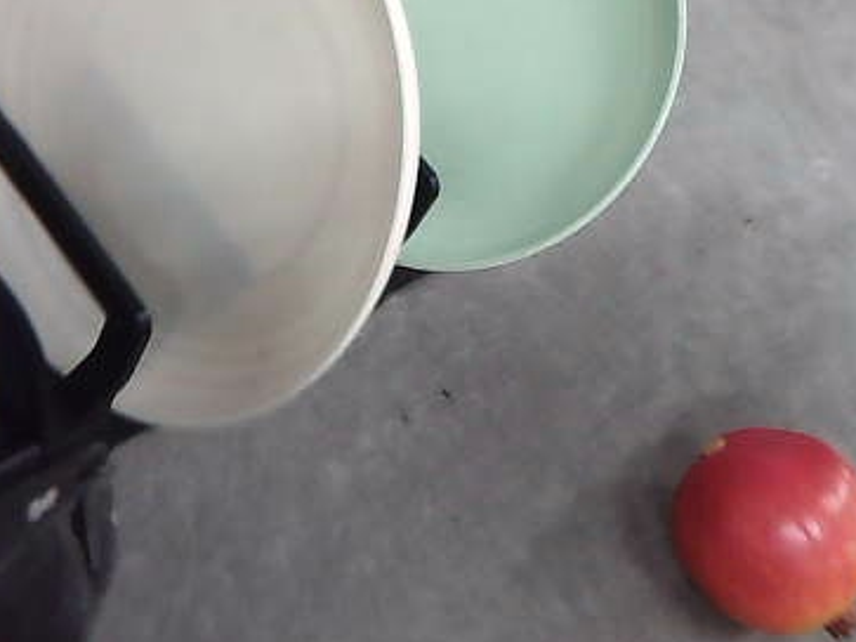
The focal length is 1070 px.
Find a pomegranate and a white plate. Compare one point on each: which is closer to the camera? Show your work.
Pomegranate: at (777, 525), depth ~ 44.7 cm
White plate: at (182, 100), depth ~ 39.6 cm
Comparison: 39.6 < 44.7
Answer: white plate
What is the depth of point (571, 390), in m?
0.562
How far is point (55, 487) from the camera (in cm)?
11.0
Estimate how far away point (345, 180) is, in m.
0.366
